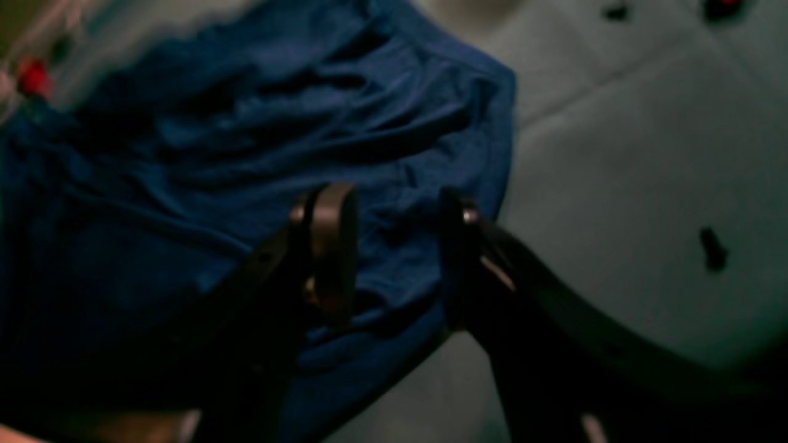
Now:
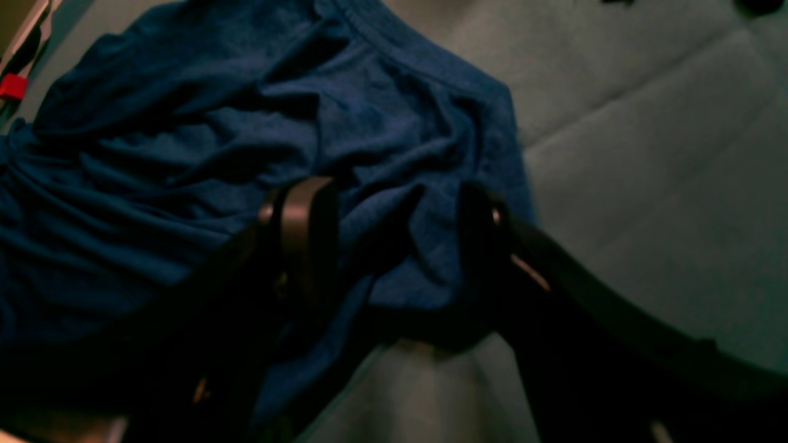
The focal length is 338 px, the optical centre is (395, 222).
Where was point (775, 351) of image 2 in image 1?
[755, 243]
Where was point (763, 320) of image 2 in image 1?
[744, 224]
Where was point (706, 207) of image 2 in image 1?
[694, 150]
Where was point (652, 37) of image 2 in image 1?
[645, 40]
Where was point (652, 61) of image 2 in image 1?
[646, 55]
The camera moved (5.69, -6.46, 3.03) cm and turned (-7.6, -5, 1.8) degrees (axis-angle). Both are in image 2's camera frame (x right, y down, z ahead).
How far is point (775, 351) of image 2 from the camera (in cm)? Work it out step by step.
Match in image 1: (755, 243)
Lens distortion: too large to triangulate
Depth by eye ≈ 12.3 cm
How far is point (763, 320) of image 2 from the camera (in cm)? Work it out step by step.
Match in image 1: (744, 224)
Lens distortion: too large to triangulate
Depth by eye ≈ 12.6 cm
